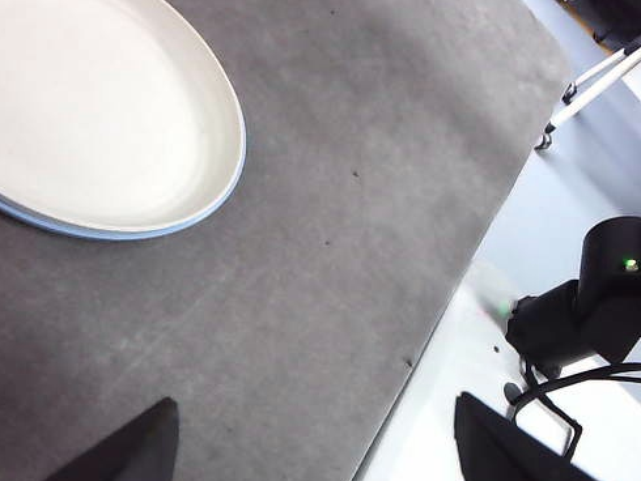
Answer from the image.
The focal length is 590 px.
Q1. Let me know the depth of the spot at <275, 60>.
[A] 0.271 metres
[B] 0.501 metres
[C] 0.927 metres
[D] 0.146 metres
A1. [B]

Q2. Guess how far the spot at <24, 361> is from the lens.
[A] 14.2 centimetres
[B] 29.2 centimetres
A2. [B]

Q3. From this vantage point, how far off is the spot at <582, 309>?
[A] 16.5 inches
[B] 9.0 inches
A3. [A]

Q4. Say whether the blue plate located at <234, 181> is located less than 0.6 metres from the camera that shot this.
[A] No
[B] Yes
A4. [B]

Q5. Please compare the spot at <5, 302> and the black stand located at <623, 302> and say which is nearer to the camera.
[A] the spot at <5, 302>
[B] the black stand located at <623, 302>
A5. [A]

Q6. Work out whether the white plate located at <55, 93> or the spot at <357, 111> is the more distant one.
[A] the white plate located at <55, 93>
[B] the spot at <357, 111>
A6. [B]

